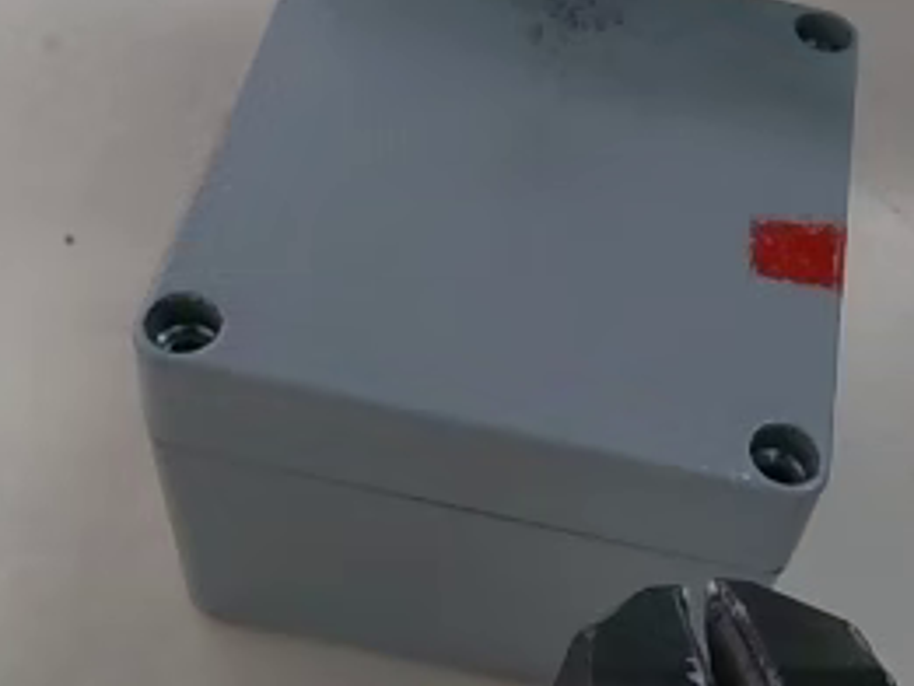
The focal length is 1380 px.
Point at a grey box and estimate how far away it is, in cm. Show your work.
Location: (492, 320)
Edge pixels: (179, 238), (834, 371)
Apparent span = √((834 − 179)² + (371 − 238)²) = 668 px
Real span ≈ 6.9 cm
Distance = focal length × real span / apparent span = 1380 × 6.9 / 668 = 14.3 cm
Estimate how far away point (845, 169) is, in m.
0.162
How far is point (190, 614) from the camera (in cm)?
17.6
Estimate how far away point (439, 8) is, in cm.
16.5
